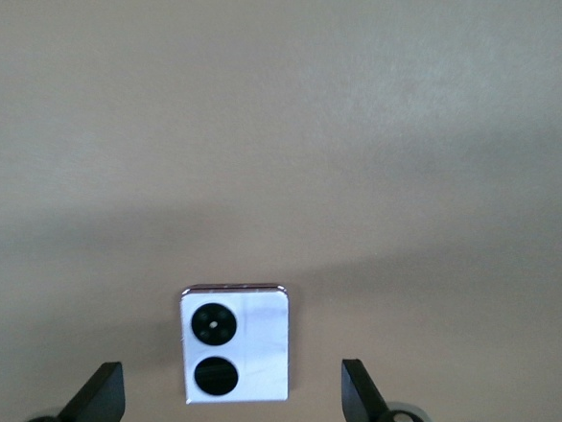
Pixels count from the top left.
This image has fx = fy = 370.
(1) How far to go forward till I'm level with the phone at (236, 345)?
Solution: About 0.083 m.
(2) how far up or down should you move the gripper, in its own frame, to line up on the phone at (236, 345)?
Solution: 0.027 m down.
